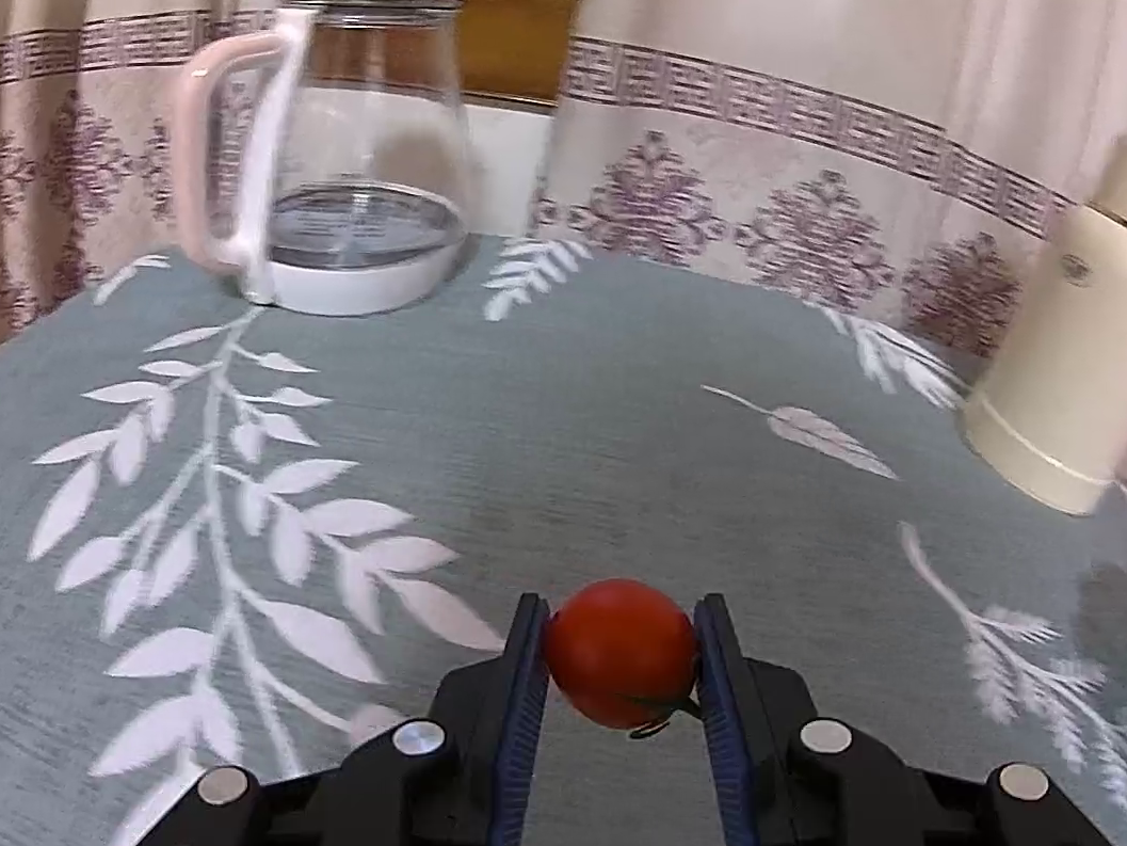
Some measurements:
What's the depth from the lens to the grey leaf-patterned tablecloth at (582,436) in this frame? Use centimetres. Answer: 29.9
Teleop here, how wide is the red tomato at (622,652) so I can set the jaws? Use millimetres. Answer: 25
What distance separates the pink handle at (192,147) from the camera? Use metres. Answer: 0.247
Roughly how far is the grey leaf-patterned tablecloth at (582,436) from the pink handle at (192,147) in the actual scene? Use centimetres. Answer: 24.6
